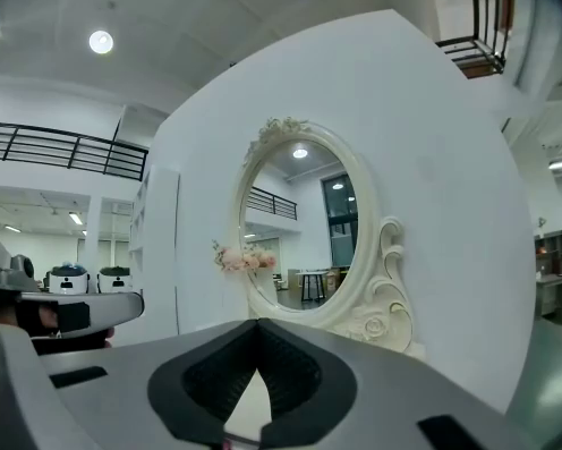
[INFO] point x=358, y=203 camera distance: 39.9 centimeters.
[INFO] depth of point x=407, y=329: 27.9 centimeters.
[INFO] distance camera to point x=345, y=146: 41.7 centimeters.
[INFO] range to point x=416, y=316: 28.4 centimeters.
[INFO] camera proximity point x=193, y=108 vs point x=352, y=110: Point x=352, y=110.
